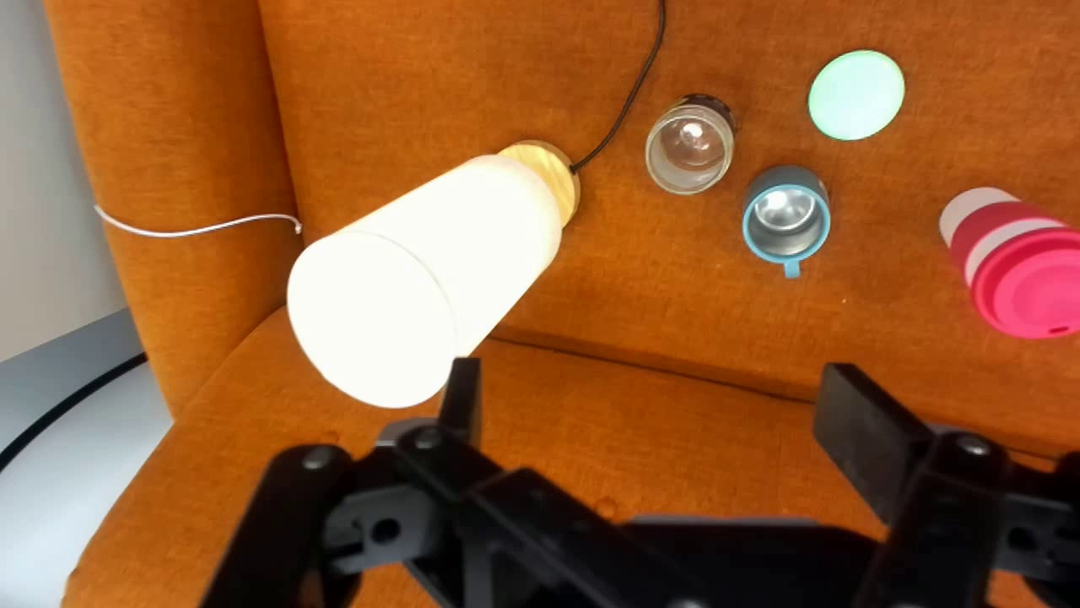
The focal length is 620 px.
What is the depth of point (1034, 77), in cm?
58.4
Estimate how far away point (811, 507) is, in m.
0.698
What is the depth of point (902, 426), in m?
0.127
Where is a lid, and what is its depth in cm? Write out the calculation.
Position in the image: (1025, 288)
Edge pixels: (1026, 233), (1026, 338)
Size in the image = 338 - 233 = 105 px
True size ~ 8.3 cm
Distance from the camera = focal length * true size / size in the image = 620 * 8.3 / 105 = 49.0 cm
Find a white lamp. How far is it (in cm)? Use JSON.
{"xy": [407, 284], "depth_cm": 45.0}
